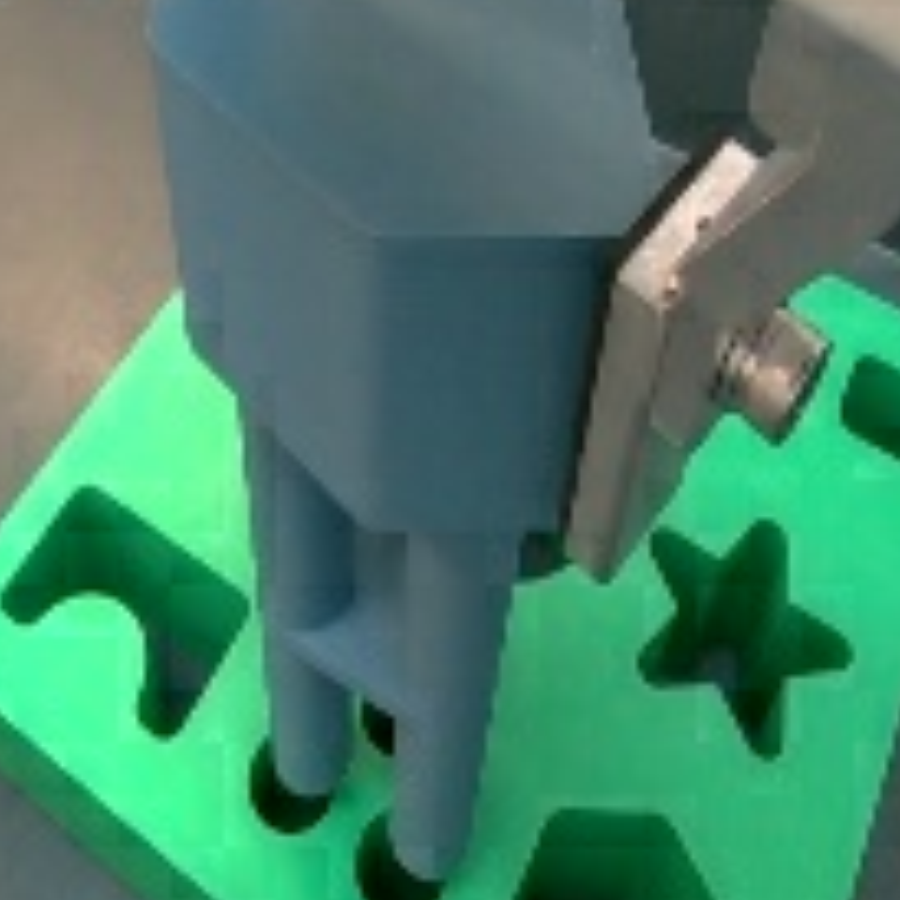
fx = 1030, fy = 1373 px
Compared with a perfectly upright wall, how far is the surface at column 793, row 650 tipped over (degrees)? 3
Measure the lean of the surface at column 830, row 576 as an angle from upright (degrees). 90
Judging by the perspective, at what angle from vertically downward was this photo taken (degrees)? 40
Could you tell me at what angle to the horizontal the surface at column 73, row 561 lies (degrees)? 87
